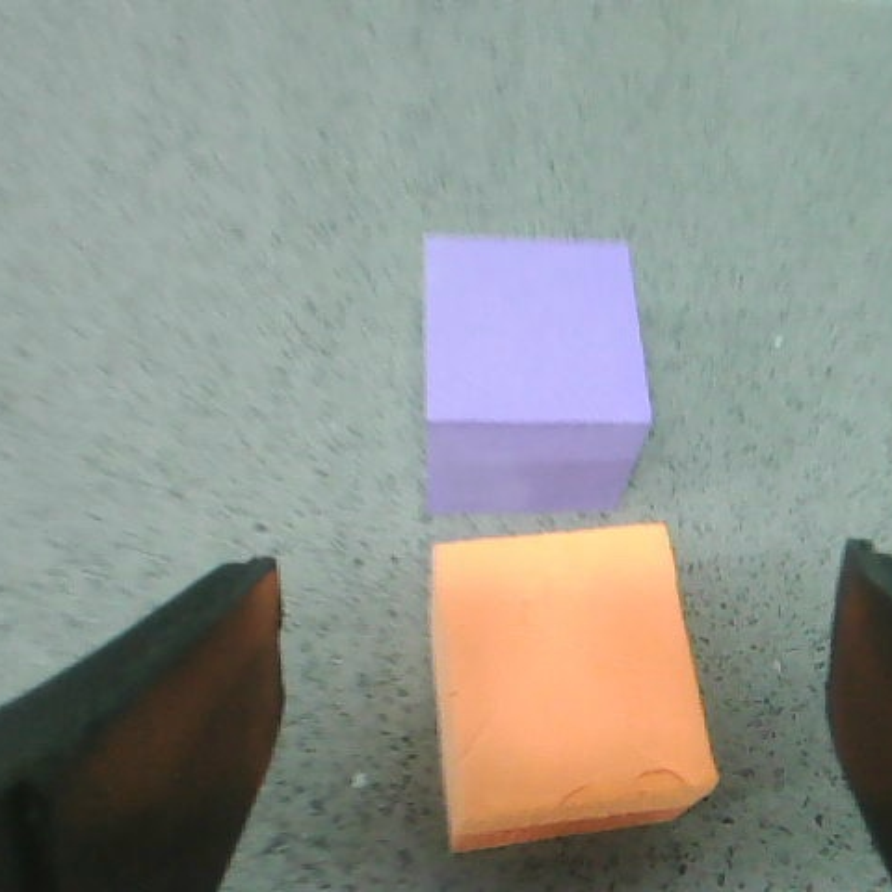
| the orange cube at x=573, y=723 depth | 20.2 centimeters. |
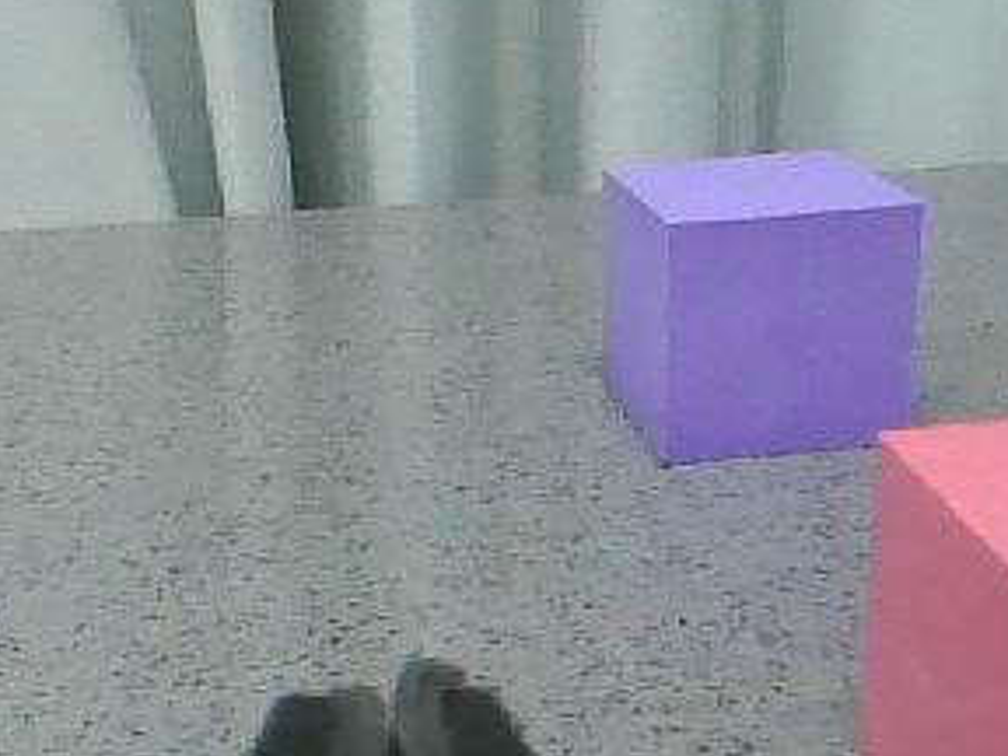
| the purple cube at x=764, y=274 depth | 39.5 centimeters. |
